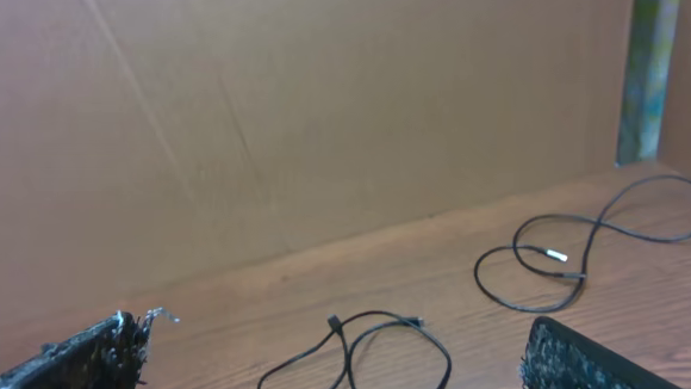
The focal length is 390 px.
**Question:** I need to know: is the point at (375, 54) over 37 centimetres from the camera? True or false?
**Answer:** True

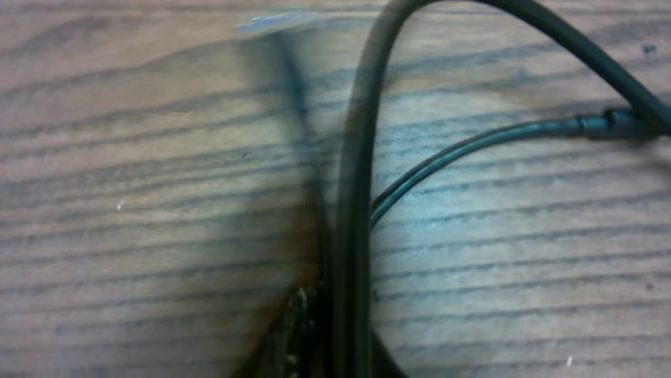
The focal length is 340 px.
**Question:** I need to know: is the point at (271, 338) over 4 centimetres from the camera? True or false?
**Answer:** True

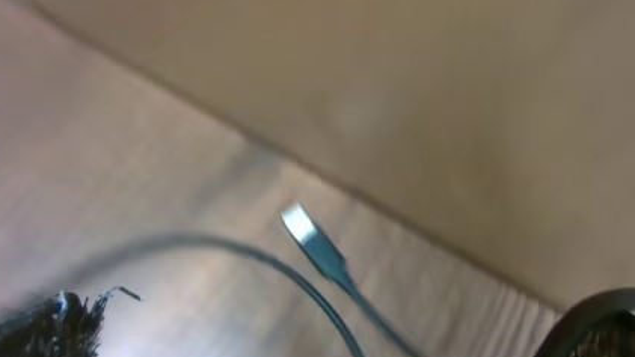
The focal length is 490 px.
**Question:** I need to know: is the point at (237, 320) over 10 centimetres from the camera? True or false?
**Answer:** True

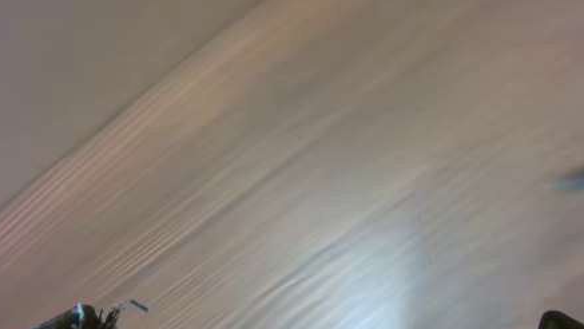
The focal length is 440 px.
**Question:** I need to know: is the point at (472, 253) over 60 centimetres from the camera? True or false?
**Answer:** False

